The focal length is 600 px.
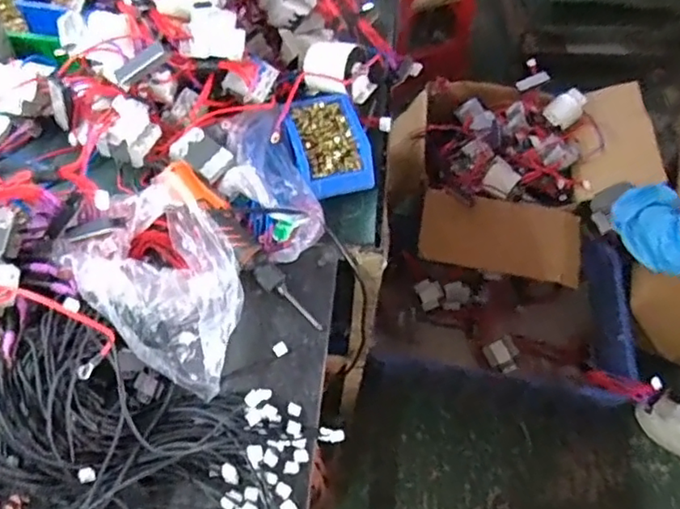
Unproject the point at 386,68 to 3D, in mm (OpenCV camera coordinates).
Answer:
(78, -319, 1033)

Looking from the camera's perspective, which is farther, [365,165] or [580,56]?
[580,56]

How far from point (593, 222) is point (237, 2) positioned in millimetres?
1064

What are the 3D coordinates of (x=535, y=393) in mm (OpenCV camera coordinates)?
(484, 345, 1527)

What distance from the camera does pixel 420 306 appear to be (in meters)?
1.67

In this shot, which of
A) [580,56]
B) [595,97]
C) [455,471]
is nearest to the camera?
[455,471]

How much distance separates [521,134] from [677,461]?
902mm

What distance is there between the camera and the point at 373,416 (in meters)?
1.48

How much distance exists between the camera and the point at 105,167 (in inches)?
35.03

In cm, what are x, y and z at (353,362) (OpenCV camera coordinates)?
(2.6, 21.1, 118.0)

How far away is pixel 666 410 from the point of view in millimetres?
1466

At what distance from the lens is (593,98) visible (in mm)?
1611

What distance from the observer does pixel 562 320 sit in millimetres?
1608

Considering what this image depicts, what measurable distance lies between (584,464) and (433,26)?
5.427 ft

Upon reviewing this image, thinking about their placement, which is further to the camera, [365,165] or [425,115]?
[425,115]

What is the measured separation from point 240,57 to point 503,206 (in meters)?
0.86

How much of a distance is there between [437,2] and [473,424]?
1166 millimetres

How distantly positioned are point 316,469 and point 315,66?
0.77 meters

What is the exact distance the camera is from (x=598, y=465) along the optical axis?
1.47m

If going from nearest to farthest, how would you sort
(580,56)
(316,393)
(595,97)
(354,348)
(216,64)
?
(316,393), (216,64), (354,348), (595,97), (580,56)

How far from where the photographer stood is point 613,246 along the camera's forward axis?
1555 mm

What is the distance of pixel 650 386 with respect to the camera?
1.30 m

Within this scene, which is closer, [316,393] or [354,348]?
[316,393]
